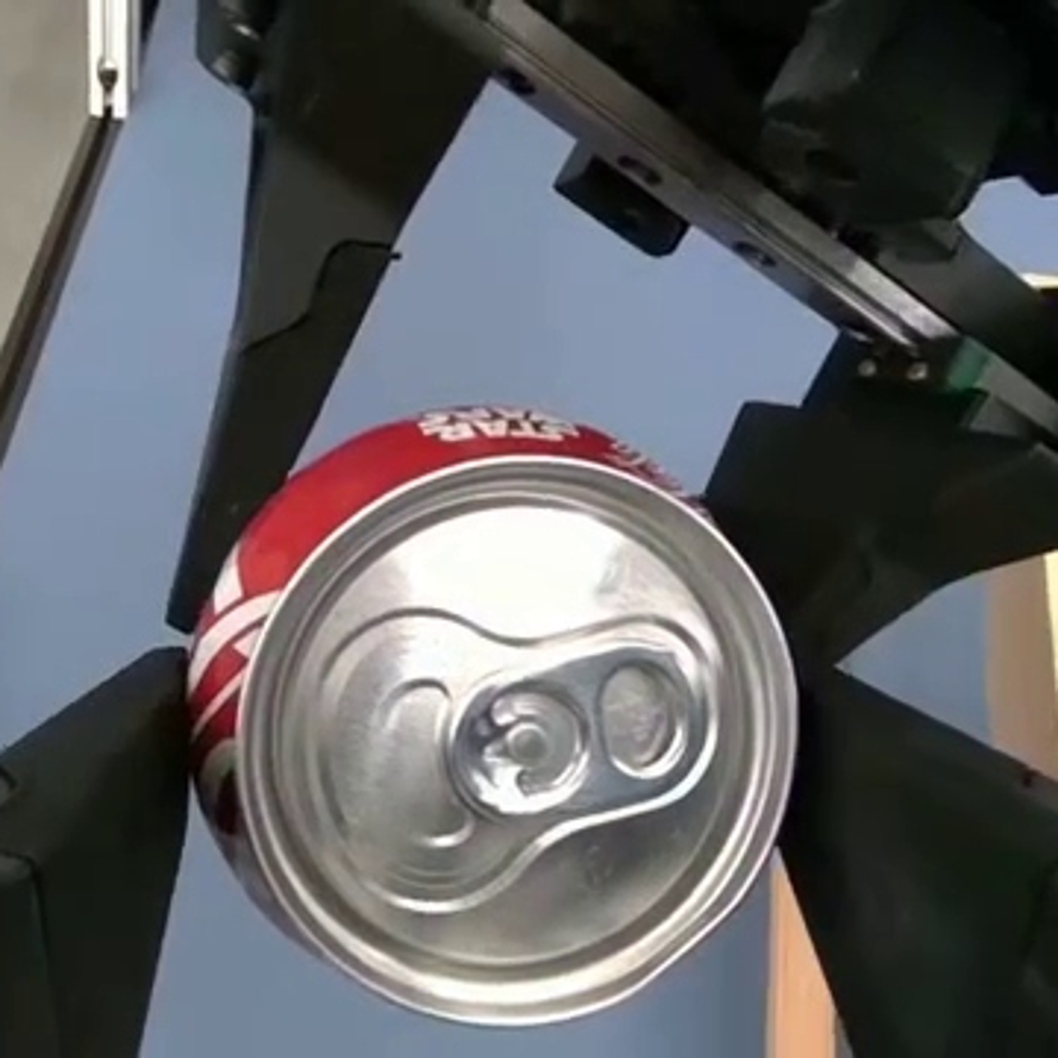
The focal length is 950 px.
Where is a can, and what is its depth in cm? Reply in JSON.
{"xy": [489, 671], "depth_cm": 8.8}
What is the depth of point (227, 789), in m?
0.089
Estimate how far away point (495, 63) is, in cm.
10.2
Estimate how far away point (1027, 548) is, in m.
0.121
